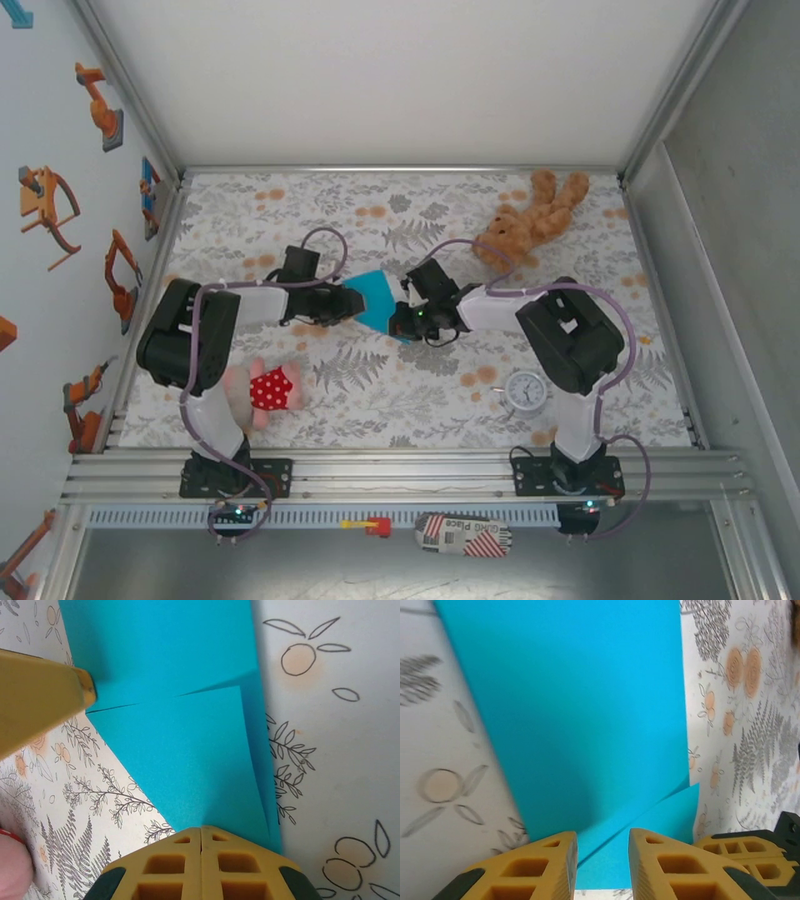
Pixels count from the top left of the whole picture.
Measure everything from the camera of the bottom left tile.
Operator: distance camera the sheet at (x=169, y=725)
Report lengths in cm.
Robot: 9.2
Operator: From where the camera is, is the surface at (x=342, y=833) the more distant one compared to the surface at (x=194, y=728)? Answer yes or no.
Robot: no
Operator: Quick one: depth of the surface at (x=254, y=622)? Report lengths in cm.
Robot: 6.7
Operator: Depth check: which is nearer the camera, the surface at (x=219, y=705) or the surface at (x=24, y=765)?
Robot: surface at (x=219, y=705)
Operator: Looking at this photo, what's the depth of the surface at (x=180, y=869)? Report lengths in cm.
Robot: 7.3
Operator: The surface at (x=25, y=834) is how far from the camera? Report lengths in cm.
Robot: 23.6
Operator: Report the point-to-point distance between the surface at (x=194, y=728) and the surface at (x=25, y=834). Report lengths in cm.
Robot: 24.2
Operator: How far is it from the surface at (x=24, y=765) over to the sheet at (x=169, y=725)? Report lengths in cm.
Robot: 17.2
